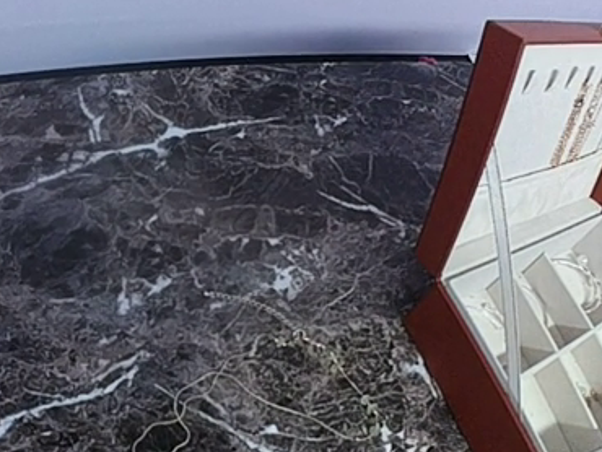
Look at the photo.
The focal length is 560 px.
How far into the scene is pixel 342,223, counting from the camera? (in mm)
455
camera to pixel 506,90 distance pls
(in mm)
284
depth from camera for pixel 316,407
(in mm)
356
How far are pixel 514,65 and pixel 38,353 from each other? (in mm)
327
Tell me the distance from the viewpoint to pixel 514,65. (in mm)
275
